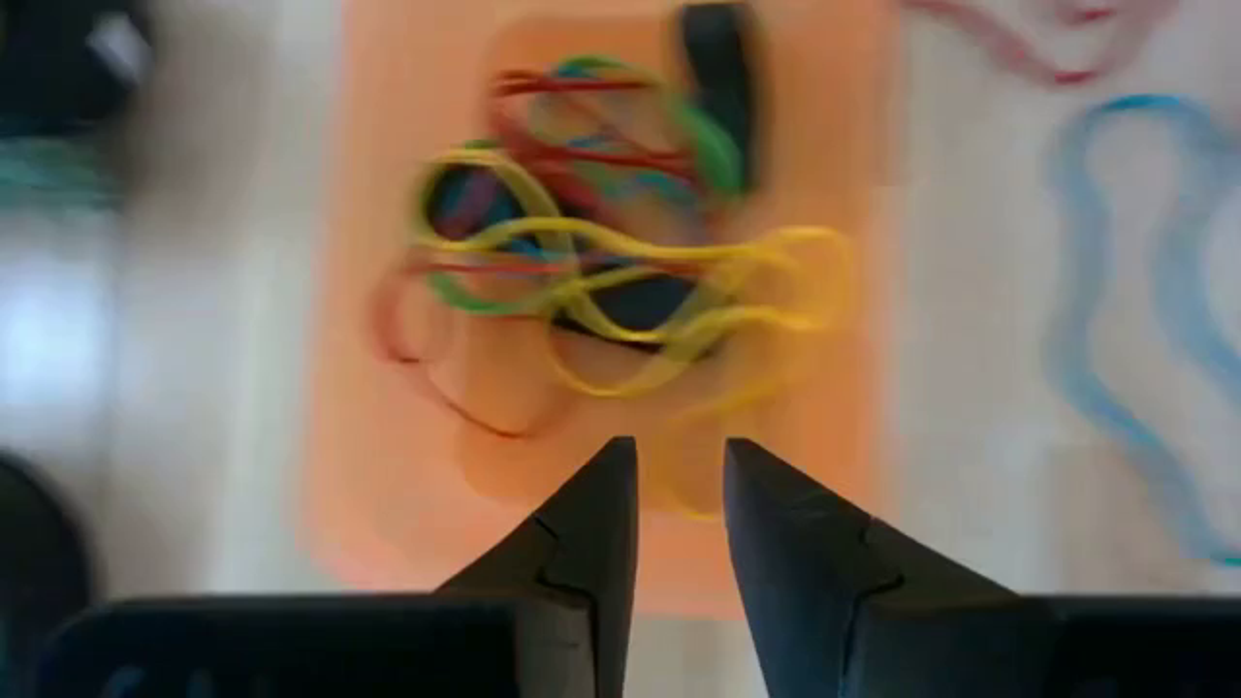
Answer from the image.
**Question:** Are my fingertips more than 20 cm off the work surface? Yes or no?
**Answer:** no

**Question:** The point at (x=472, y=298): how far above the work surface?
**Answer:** about 2.7 cm

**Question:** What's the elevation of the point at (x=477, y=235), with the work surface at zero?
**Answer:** about 3.8 cm

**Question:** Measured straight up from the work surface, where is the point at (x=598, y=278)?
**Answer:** about 2.6 cm

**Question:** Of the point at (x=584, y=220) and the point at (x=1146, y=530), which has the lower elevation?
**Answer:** the point at (x=1146, y=530)

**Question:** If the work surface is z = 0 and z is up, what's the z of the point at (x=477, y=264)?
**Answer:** about 3.7 cm

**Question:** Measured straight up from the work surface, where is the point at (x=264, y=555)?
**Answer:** about 0.0 cm

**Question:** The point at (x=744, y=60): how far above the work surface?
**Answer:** about 2.4 cm

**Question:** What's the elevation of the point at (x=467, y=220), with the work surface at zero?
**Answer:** about 3.9 cm

